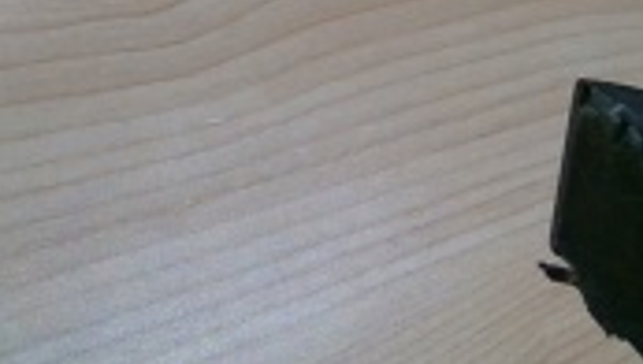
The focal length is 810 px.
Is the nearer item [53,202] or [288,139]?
[53,202]

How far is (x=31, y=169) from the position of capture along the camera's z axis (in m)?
0.14

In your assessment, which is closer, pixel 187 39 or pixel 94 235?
pixel 94 235

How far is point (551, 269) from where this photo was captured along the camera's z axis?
0.19m

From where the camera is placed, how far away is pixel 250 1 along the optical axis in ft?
0.64

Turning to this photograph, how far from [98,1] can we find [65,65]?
0.02m

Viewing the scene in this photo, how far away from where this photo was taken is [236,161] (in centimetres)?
16.6

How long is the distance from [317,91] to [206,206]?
0.148 feet

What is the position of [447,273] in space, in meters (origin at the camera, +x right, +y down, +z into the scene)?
(0.025, 0.018, 0.174)

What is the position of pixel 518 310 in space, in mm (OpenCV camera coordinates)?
(39, 26, 177)

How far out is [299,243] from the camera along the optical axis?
6.37 inches

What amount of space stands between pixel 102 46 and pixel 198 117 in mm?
26

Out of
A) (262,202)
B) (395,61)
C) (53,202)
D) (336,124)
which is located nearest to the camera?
(53,202)

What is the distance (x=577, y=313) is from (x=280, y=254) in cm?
6.7

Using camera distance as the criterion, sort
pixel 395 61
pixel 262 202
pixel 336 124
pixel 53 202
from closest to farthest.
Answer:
pixel 53 202 < pixel 262 202 < pixel 336 124 < pixel 395 61

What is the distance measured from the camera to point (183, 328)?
0.463ft

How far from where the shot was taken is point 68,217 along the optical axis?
14.3 cm

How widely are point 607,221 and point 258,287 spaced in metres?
0.07

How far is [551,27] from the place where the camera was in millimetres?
242

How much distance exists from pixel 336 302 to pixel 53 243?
5.4 cm

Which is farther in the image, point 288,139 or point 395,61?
point 395,61

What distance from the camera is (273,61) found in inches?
7.36

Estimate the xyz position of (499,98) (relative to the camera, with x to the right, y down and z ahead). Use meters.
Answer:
(0.044, -0.022, 0.213)
